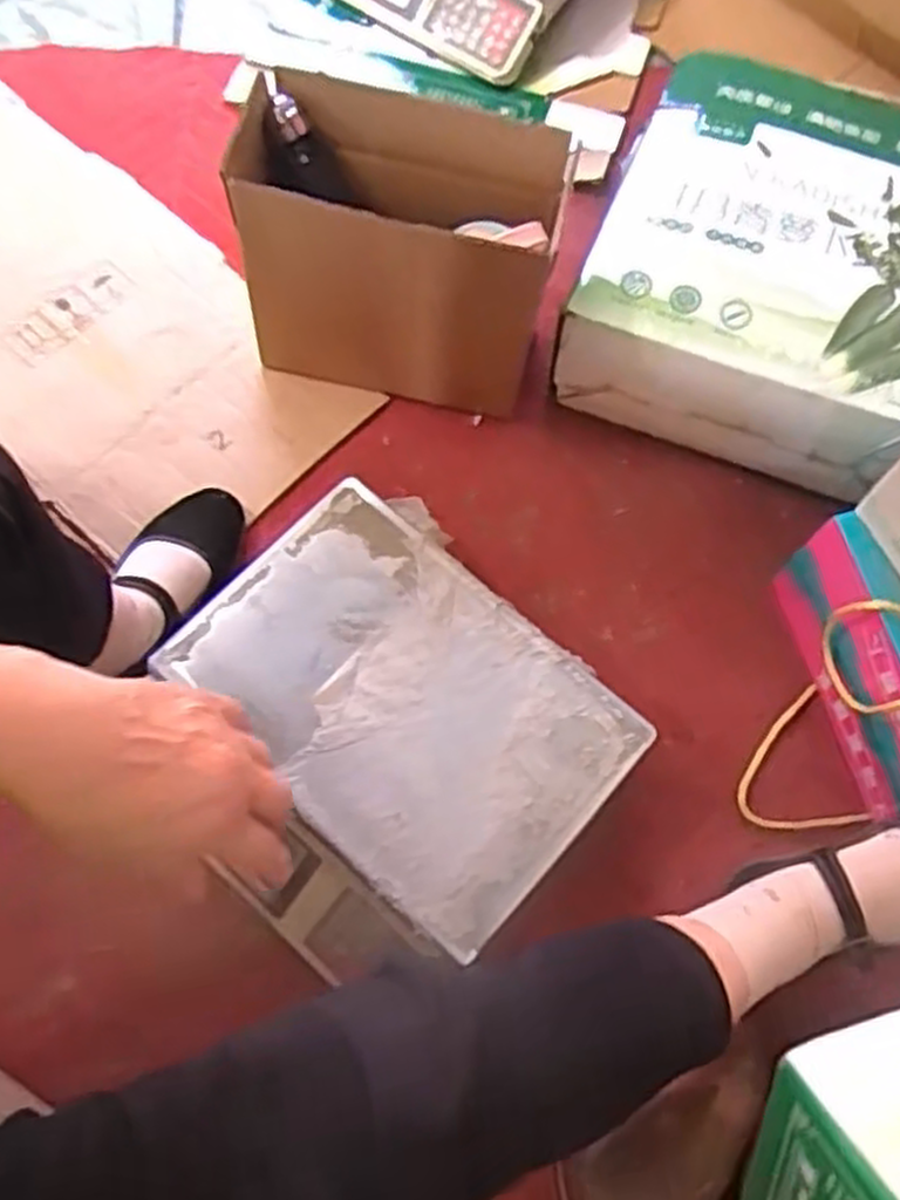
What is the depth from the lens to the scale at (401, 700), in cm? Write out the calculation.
Edge pixels: (224, 588), (529, 896)
Actual size across the line of sight: about 35.0 cm
Size in pixels = sqrt((529 - 224)^2 + (896 - 588)^2) = 433 px
Focal length: about 920 px
Distance = focal length * actual size / size in pixels = 920 * 35.0 / 433 = 74.4 cm
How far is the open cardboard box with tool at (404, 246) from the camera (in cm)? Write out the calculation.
Edge pixels: (222, 182), (554, 255)
Actual size across the line of sight: about 31.2 cm
Size in pixels = sqrt((554 - 222)^2 + (255 - 182)^2) = 340 px
Distance = focal length * actual size / size in pixels = 920 * 31.2 / 340 = 84.4 cm
